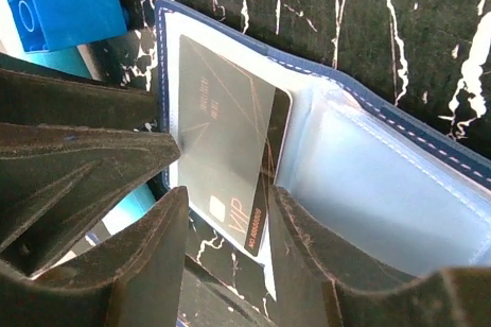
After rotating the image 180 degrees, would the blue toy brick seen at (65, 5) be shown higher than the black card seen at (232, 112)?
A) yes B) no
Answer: B
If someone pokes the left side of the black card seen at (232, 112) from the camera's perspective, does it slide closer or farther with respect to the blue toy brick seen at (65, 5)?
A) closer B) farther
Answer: B
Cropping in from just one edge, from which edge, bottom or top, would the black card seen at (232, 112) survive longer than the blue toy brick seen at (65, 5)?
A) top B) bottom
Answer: A
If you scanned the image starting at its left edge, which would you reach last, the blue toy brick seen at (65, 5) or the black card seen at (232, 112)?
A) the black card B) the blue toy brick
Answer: A
